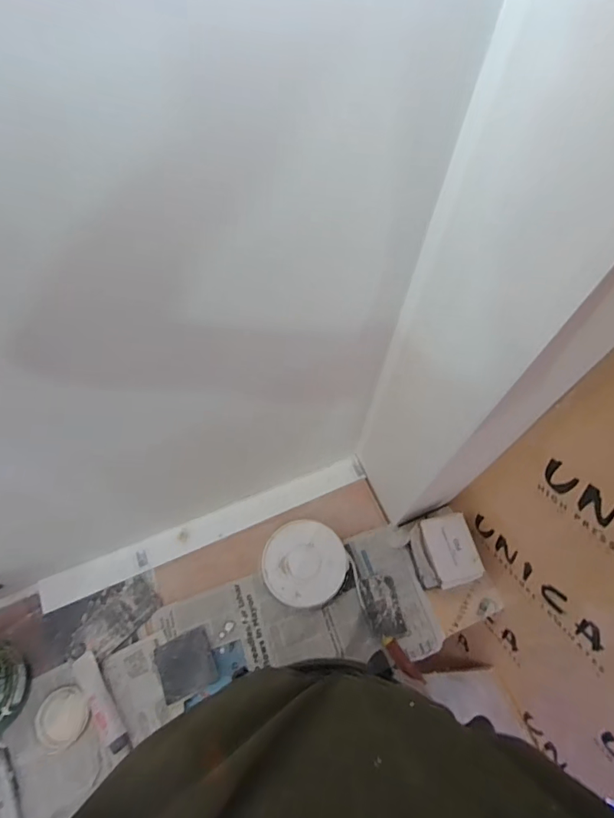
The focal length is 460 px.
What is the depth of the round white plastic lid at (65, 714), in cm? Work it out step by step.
Edges: (62, 686), (62, 750)
Physical span ≈ 11.4 cm
Span in the image = 750 − 686 = 64 px
Depth = focal length × physical span ÷ span in the image = 460 × 11.4 ÷ 64 = 81.9 cm
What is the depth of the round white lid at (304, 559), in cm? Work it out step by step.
Edges: (304, 519), (304, 609)
Physical span ≈ 18.4 cm
Span in the image = 609 − 519 = 90 px
Depth = focal length × physical span ÷ span in the image = 460 × 18.4 ÷ 90 = 94.0 cm
